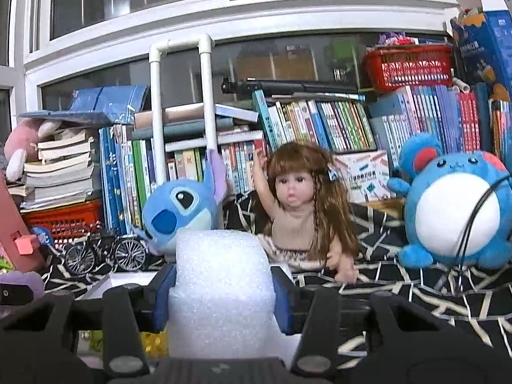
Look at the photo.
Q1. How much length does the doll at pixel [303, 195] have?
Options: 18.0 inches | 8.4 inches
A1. 8.4 inches

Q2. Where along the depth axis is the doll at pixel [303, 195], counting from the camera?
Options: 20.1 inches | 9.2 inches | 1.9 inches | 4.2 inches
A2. 20.1 inches

